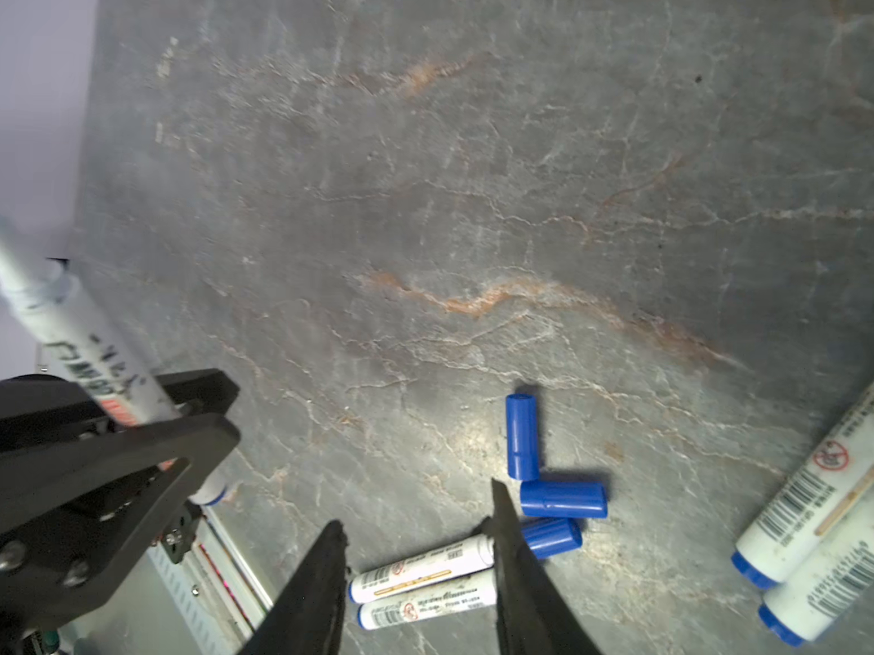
Prompt: Pick the item nearer the photo's right edge: the blue cap near (522,430) or the small cap near (785,635)?
Response: The small cap

Prompt: If the gripper sweeps from the far left of the camera view to the far right, does it pass the small cap near (785,635) after or before passing its current position?
Response: After

Prompt: If a horizontal line swept down the image from its top edge, which would it touch first, the blue cap near (522,430) or the small cap near (785,635)?
Response: The blue cap

